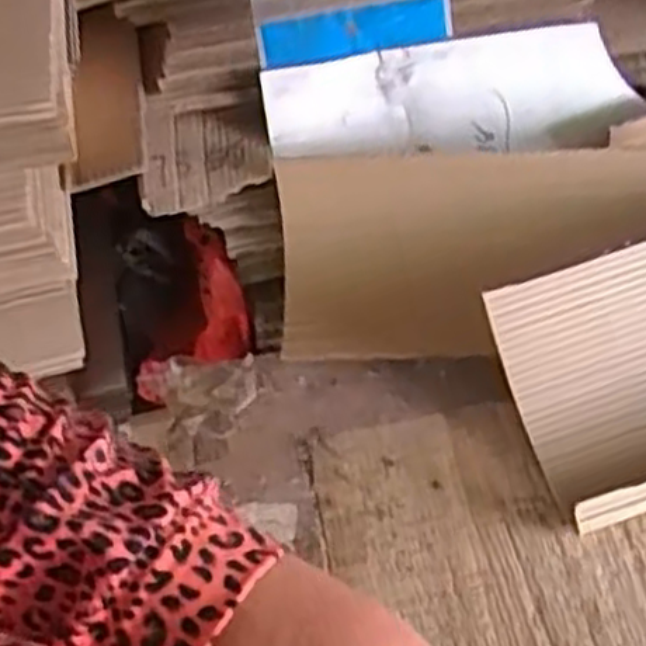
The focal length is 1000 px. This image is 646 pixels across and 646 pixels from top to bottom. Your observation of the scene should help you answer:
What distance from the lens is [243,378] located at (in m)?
0.800

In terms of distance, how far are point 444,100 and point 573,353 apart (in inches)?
8.92

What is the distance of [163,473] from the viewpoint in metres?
0.319

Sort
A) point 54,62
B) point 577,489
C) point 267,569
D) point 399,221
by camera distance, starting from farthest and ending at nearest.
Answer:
point 399,221 > point 577,489 > point 54,62 > point 267,569

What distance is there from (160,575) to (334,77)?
1.896ft

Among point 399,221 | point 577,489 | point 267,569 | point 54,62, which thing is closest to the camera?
point 267,569

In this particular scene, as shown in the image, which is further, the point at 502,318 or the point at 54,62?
the point at 502,318

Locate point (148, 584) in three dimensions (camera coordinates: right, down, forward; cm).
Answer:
(-5.2, 7.8, 29.2)

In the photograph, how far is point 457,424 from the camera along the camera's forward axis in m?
0.773

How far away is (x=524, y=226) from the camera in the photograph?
32.74 inches

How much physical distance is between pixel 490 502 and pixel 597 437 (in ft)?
0.306

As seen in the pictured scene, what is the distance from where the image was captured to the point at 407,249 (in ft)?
2.802

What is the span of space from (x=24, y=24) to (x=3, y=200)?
0.134 metres

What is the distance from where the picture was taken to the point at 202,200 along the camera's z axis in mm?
829

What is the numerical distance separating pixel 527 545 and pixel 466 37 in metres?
0.386

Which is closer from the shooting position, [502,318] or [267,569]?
[267,569]

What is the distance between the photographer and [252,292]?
895mm

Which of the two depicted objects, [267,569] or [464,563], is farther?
[464,563]

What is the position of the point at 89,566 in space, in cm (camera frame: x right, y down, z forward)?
(-6.9, 7.2, 29.0)

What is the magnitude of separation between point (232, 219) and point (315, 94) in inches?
4.87

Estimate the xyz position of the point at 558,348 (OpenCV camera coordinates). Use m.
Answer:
(0.174, 0.021, 0.751)

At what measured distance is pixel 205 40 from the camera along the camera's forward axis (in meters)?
0.802

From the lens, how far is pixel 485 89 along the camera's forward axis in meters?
0.814
